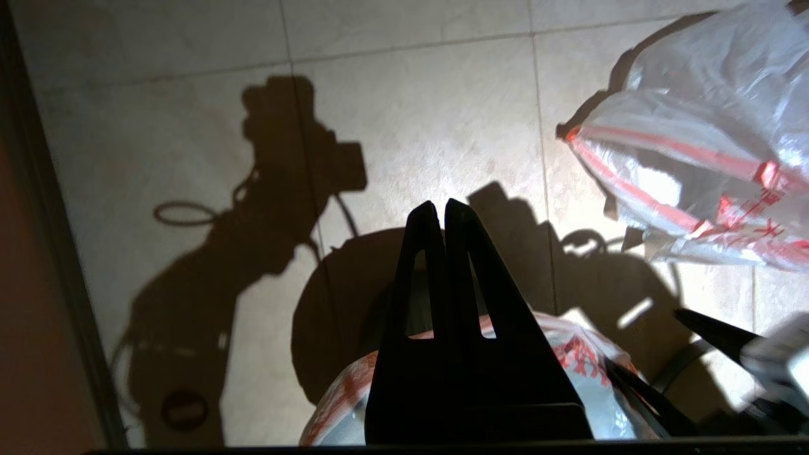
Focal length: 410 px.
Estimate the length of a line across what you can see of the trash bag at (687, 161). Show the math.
Physical size: about 26.7 cm
Endpoints: (687, 28), (687, 259)
Apparent size = 259 - 28 = 231 px
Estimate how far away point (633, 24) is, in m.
0.53
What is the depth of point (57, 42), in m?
0.49
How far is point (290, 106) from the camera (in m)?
0.52
